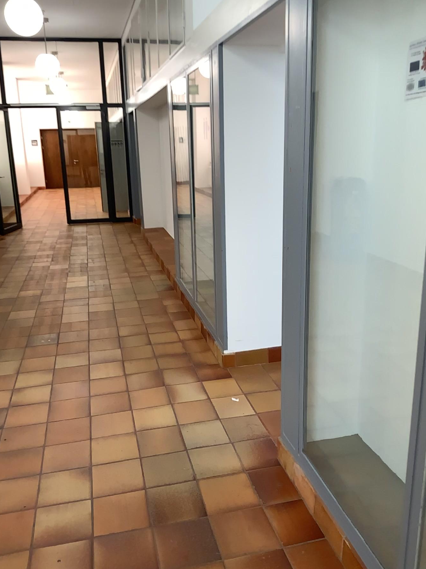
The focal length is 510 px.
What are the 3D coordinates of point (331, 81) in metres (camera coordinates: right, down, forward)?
(0.50, -0.85, 2.12)

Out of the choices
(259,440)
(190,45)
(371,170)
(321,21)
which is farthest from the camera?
(190,45)

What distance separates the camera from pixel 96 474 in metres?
2.52

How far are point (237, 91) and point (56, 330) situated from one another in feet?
8.18

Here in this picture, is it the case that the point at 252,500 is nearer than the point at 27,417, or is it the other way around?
the point at 252,500

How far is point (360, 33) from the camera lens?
209cm

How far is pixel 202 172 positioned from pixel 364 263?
7.27 feet

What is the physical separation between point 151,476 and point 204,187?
2.45 meters

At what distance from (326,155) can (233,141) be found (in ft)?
4.12

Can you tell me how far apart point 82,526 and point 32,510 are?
0.27m

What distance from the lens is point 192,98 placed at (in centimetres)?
417

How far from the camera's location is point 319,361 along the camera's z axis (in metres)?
2.47

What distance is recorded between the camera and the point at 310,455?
2446 millimetres

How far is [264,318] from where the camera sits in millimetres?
3678

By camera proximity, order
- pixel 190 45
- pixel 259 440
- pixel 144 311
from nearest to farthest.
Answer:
pixel 259 440, pixel 190 45, pixel 144 311

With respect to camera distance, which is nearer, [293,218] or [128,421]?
[293,218]

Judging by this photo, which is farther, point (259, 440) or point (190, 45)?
point (190, 45)

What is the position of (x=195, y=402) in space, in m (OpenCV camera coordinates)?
(-0.11, 0.73, 3.18)

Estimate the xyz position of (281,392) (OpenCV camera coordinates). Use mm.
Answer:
(322, 512, 2421)

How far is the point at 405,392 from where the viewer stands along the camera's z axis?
2088 mm

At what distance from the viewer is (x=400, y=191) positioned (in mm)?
2066

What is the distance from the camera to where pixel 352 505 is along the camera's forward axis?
6.88ft

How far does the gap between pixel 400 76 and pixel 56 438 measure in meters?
2.45
